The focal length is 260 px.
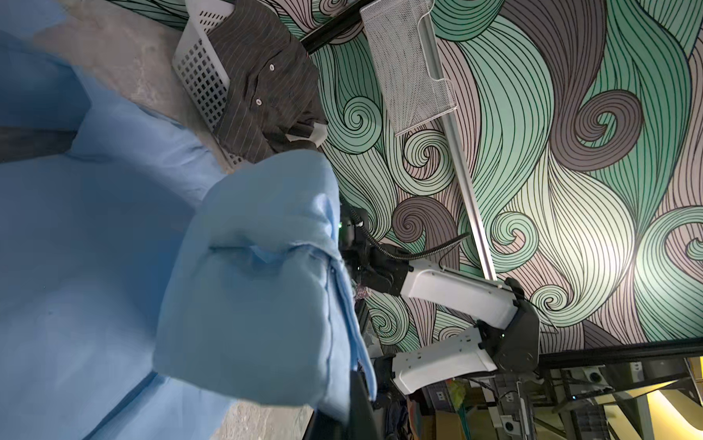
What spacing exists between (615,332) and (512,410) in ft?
1.184

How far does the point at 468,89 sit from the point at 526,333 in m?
0.538

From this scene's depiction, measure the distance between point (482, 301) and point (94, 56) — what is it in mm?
632

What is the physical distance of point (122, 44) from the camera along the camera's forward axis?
14.17 inches

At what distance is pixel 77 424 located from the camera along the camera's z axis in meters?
0.203

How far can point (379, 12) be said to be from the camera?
23.89 inches

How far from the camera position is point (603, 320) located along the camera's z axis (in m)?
0.733

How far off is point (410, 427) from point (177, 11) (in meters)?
1.139

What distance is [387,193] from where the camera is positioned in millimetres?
798

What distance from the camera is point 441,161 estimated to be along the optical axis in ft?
2.420

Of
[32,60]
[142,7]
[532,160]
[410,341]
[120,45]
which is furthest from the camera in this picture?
[410,341]

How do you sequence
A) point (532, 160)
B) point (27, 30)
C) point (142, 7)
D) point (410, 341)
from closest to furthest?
point (27, 30), point (142, 7), point (532, 160), point (410, 341)

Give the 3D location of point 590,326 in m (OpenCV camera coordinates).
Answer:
(0.660, 0.276, 0.745)

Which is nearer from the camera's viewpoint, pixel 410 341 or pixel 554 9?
pixel 554 9

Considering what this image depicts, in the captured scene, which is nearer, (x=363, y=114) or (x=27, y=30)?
(x=27, y=30)

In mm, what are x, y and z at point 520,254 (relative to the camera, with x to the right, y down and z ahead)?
(464, 91, 743)

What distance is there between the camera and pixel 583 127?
643 mm

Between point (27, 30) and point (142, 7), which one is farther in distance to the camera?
point (142, 7)

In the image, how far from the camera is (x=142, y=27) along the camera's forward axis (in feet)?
1.300

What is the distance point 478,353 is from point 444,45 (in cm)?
64.8

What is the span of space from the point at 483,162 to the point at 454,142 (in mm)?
95

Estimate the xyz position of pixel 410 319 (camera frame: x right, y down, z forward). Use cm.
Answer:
(19.9, 31.6, 88.7)

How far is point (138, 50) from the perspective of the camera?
0.379 metres
